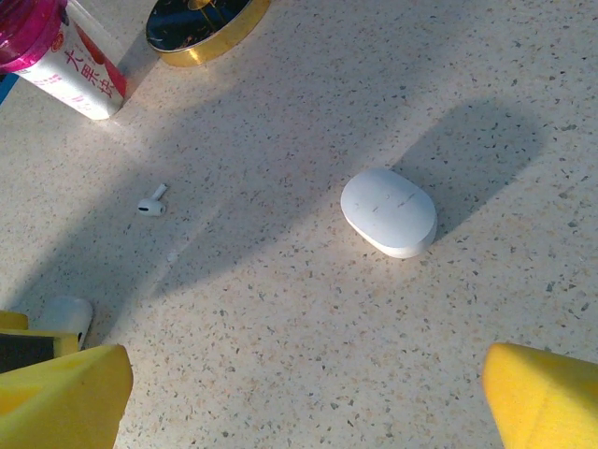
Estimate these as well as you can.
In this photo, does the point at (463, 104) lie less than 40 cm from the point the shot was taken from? yes
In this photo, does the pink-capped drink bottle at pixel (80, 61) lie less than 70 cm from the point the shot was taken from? yes
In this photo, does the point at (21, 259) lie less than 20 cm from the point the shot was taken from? no
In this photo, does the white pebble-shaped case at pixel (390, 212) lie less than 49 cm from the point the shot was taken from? yes
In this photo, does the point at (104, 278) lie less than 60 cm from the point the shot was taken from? yes
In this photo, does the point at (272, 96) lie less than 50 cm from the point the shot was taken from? yes
